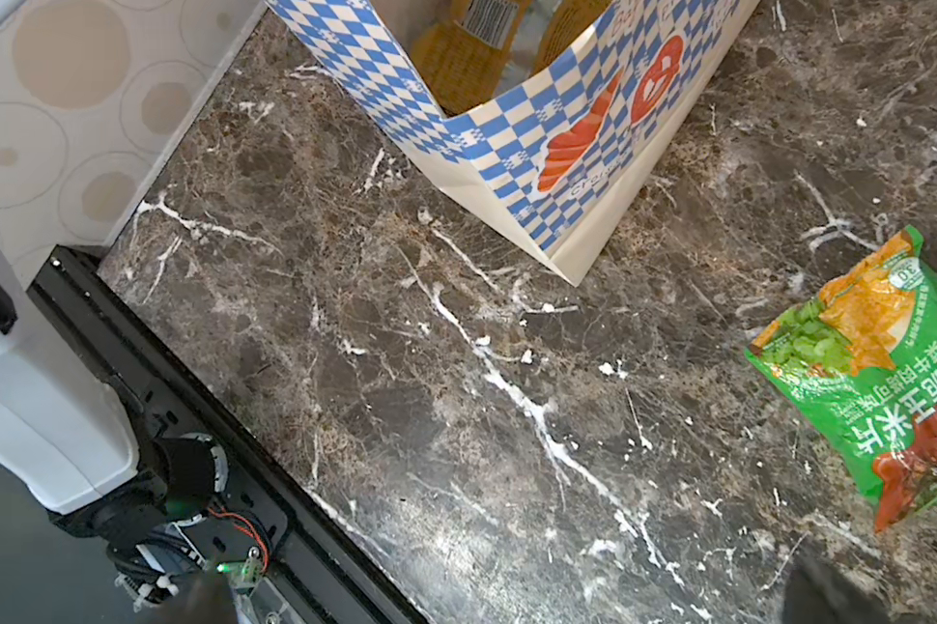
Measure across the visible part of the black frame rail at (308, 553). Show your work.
Actual size ~ 6.7 cm
Endpoints: (275, 586), (338, 526)
Size in pixels = sqrt((338 - 275)**2 + (586 - 526)**2) = 87 px
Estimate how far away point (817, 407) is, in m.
0.404
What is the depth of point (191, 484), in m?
0.523
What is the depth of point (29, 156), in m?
0.638
